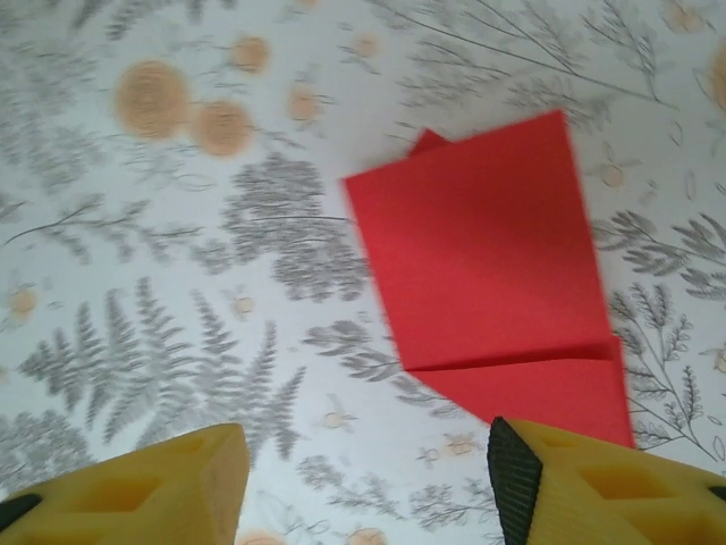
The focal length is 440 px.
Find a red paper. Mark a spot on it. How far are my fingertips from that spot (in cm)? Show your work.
Where the fingertips would meet: at (372, 441), depth ≈ 9.3 cm
Red paper: at (472, 226), depth ≈ 20.1 cm
Ahead = object depth - fingertip depth = 20.1 - 9.3 = 10.8 cm
Right of the fingertips ≈ 4.7 cm
Down from the fingertips ≈ -5.6 cm
Straight-line distance = √(ahead² + right² + down²) = √(10.8² + 4.7² + (-5.6)²) = 13.0 cm
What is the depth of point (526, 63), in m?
0.208
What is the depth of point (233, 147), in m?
0.225
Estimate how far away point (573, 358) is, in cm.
20.1
